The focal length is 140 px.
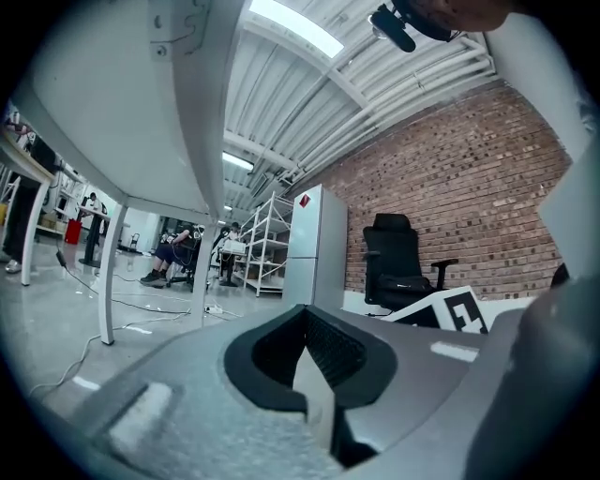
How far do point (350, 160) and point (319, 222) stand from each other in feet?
4.468

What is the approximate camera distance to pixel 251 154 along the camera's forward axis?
9.148ft

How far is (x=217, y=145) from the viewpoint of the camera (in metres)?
0.220

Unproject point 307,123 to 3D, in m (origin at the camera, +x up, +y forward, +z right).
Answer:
(1.906, 2.036, 0.085)

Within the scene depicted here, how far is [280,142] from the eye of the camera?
97.84 inches

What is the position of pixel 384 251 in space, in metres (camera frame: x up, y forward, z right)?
(-0.132, 1.070, 0.673)

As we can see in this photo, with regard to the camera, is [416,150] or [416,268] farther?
[416,150]

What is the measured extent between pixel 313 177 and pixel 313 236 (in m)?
1.889

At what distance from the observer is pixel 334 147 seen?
2.034 m

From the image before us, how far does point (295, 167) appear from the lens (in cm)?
264.4

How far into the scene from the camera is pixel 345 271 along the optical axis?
1672 mm

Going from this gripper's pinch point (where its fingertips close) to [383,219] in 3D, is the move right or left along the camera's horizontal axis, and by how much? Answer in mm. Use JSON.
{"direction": "right", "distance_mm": 729}

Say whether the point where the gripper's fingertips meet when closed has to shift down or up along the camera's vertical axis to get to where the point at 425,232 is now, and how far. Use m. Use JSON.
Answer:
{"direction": "up", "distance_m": 0.078}

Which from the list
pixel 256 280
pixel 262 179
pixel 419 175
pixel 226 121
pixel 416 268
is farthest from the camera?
pixel 262 179

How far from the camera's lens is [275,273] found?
10.366ft

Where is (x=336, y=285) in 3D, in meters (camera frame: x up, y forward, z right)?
(-0.551, 1.495, 0.366)

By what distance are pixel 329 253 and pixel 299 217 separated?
22.18 inches

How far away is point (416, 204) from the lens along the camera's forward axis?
3.805 feet

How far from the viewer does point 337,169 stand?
228.2cm

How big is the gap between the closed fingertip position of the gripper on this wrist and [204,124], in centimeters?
27.0

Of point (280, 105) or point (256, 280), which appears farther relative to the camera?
point (256, 280)

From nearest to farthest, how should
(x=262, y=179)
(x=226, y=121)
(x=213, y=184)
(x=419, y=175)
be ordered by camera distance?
(x=213, y=184) < (x=419, y=175) < (x=226, y=121) < (x=262, y=179)

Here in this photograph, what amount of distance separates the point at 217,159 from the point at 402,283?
1070 millimetres

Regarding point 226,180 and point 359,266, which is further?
point 226,180

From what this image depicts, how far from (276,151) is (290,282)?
264.3 centimetres

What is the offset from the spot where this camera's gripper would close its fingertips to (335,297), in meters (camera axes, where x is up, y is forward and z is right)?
(-0.627, 1.351, 0.344)

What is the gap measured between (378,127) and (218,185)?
220.8cm
